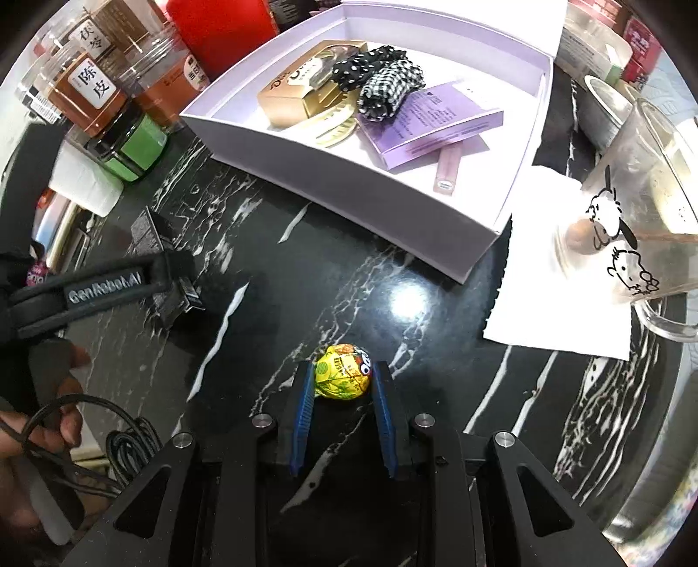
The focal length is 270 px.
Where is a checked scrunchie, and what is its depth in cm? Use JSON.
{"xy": [388, 90], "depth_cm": 11.8}
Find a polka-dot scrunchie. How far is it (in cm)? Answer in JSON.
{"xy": [362, 66], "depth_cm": 12.8}
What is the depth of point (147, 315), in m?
0.171
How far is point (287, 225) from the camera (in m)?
0.163
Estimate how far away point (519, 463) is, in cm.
5.1
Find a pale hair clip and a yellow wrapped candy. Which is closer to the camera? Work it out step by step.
Pale hair clip: at (334, 129), depth ≈ 15.4 cm
Yellow wrapped candy: at (343, 376), depth ≈ 11.0 cm
Compare the depths: 11.0 < 15.4
Closer: yellow wrapped candy
